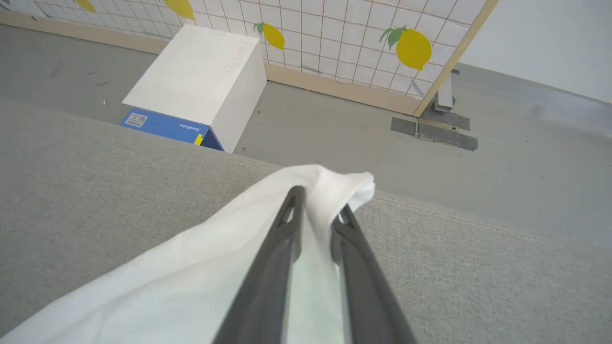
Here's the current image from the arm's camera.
As seen in the photo, which lies farther from the camera: the white box at [200, 71] or the spot at pixel [99, 268]?
The white box at [200, 71].
Need depth of the spot at pixel [403, 152] from the camera. [centimeters]
64.1cm.
Roughly how much farther back than the spot at pixel [96, 285] is the spot at pixel [128, 231]? [centimeters]
2.5cm.
what is distance of the spot at pixel [534, 278] to the camera
[centimeters]
18.9cm.
Determine the distance from the spot at pixel [403, 152] to the white box at [200, 71]. [centimeters]
55.4cm.
Straight-line distance, the spot at pixel [534, 278] to the spot at pixel [128, 231]? [centimeters]
33.4cm.
Along the viewing direction, how far away is the spot at pixel [414, 180]? [centimeters]
60.5cm.
